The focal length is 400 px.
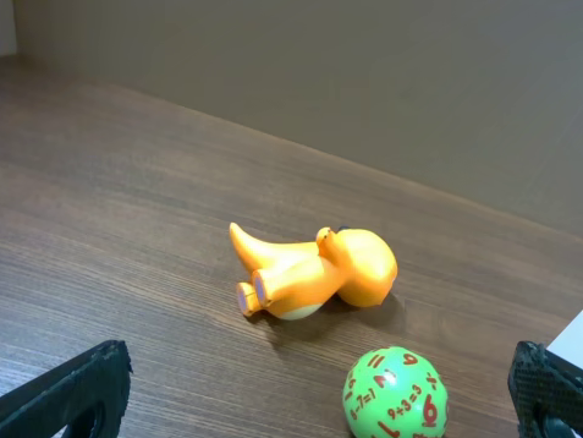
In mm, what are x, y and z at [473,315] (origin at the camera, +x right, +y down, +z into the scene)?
(185, 97, 387)

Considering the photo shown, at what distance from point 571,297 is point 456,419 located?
281 mm

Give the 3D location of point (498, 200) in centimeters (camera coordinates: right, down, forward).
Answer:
(32.9, -3.0, 60.5)

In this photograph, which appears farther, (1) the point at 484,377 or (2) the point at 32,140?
(2) the point at 32,140

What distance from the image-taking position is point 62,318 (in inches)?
11.18

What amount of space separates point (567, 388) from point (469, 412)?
10.43 inches

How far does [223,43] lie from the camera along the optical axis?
58.3 cm

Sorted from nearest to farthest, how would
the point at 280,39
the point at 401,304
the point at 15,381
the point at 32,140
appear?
the point at 15,381 < the point at 401,304 < the point at 32,140 < the point at 280,39

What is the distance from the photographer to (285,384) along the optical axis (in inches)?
10.99

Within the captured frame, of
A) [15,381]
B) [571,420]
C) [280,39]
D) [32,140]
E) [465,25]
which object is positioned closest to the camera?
[571,420]

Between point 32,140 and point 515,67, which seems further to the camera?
point 515,67

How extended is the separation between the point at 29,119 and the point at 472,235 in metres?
0.579

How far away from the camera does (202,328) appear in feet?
0.995

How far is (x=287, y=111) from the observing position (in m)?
0.613

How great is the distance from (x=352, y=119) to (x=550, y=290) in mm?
354

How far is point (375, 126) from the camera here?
593 mm

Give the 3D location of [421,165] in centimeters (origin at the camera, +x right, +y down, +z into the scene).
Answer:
(20.3, -8.3, 60.7)

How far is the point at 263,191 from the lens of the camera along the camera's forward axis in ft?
1.611

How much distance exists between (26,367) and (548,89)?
0.628m

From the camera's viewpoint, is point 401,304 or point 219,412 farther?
point 401,304

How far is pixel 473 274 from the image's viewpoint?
1.468ft

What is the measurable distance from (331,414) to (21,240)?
27.9 cm

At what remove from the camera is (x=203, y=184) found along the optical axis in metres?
0.472
